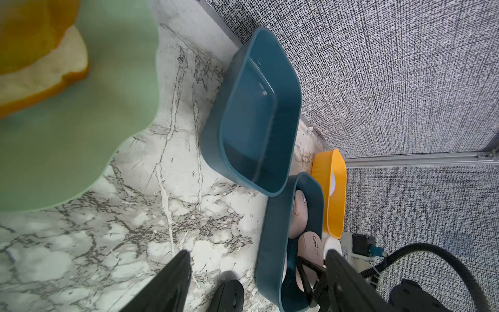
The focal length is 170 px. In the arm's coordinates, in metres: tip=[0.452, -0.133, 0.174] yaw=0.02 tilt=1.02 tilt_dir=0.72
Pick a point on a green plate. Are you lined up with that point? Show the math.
Green plate: at (61, 140)
Spot straight below the gripper: (144, 218)
Error right in the picture ~ -0.070 m
Error up in the picture ~ 0.068 m
Picture right, in the arm's axes = (cos(yaw), sin(yaw)) = (cos(0.02), sin(0.02)) = (1.000, 0.020)
Picture up, in the arm's axes = (-sin(yaw), cos(yaw)) = (-0.020, 1.000)
Move = error right * picture right + error up * picture up = -0.070 * (1.000, 0.020) + 0.068 * (-0.020, 1.000) = (-0.071, 0.067) m
Target = tip + move = (0.452, -0.133) + (-0.071, 0.067) = (0.381, -0.066) m
Length of the move = sqrt((-0.071)**2 + 0.067**2) = 0.098 m
Lined up (within 0.02 m)? 0.098 >= 0.02, so no
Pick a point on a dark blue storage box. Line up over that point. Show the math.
Dark blue storage box: at (248, 135)
Spot straight below the gripper: (144, 218)
Error right in the picture ~ 0.165 m
Error up in the picture ~ 0.116 m
Picture right, in the arm's axes = (cos(yaw), sin(yaw)) = (cos(0.02), sin(0.02)) = (1.000, 0.020)
Picture up, in the arm's axes = (-sin(yaw), cos(yaw)) = (-0.020, 1.000)
Move = error right * picture right + error up * picture up = 0.165 * (1.000, 0.020) + 0.116 * (-0.020, 1.000) = (0.163, 0.119) m
Target = tip + move = (0.452, -0.133) + (0.163, 0.119) = (0.615, -0.014) m
Length of the move = sqrt(0.163**2 + 0.119**2) = 0.202 m
Lined up already (within 0.02 m)? 0.202 >= 0.02, so no
